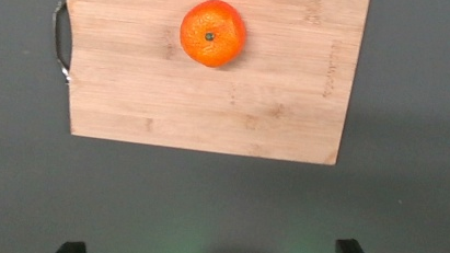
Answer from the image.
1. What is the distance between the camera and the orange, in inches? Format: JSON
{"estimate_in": 16.6}
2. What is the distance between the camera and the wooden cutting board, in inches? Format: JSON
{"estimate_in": 19.6}
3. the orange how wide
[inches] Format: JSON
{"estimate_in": 2.6}
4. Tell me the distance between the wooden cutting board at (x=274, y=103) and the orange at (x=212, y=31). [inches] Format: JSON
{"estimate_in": 4.9}
